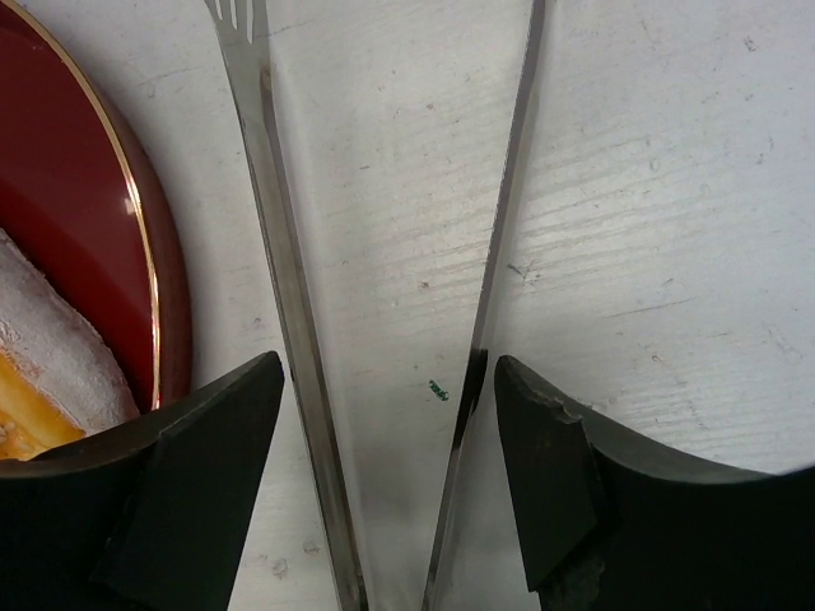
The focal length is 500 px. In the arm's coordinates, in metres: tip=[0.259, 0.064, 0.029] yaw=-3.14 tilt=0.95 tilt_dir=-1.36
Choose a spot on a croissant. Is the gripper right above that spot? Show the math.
Croissant: at (64, 387)
Going straight down, the gripper lands at: (403, 364)
Error right in the image ≈ -0.107 m
Error up in the image ≈ -0.009 m
Image right, in the arm's axes = (cos(yaw), sin(yaw)) = (cos(-3.14), sin(-3.14)) = (-1.000, -0.002)
Image up, in the arm's axes = (-sin(yaw), cos(yaw)) = (0.002, -1.000)
Move = error right × image right + error up × image up = -0.107 × (-1.000, -0.002) + (-0.009) × (0.002, -1.000) = (0.107, 0.009) m
New position = tip + move = (0.259, 0.064) + (0.107, 0.009) = (0.366, 0.073) m
Length of the move = √(0.107² + 0.009²) = 0.107 m
Lined up (within 0.02 m)? 0.107 ≥ 0.02, so no
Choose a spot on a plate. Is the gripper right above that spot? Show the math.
Plate: at (83, 204)
Going straight down, the gripper lands at: (403, 364)
Error right in the image ≈ -0.130 m
Error up in the image ≈ 0.059 m
Image right, in the arm's axes = (cos(yaw), sin(yaw)) = (cos(-3.14), sin(-3.14)) = (-1.000, -0.002)
Image up, in the arm's axes = (-sin(yaw), cos(yaw)) = (0.002, -1.000)
Move = error right × image right + error up × image up = -0.130 × (-1.000, -0.002) + 0.059 × (0.002, -1.000) = (0.130, -0.059) m
New position = tip + move = (0.259, 0.064) + (0.130, -0.059) = (0.389, 0.005) m
Length of the move = √(0.130² + (-0.059)²) = 0.143 m
Lined up (within 0.02 m)? 0.143 ≥ 0.02, so no
